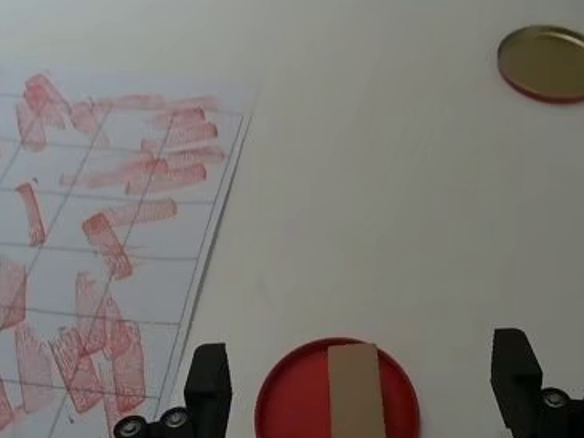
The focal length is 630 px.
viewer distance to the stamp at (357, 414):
0.207 m
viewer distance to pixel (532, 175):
0.311 m
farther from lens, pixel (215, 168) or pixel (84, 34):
Pixel (84, 34)
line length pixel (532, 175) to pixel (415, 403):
0.137 m
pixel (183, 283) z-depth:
0.290 m
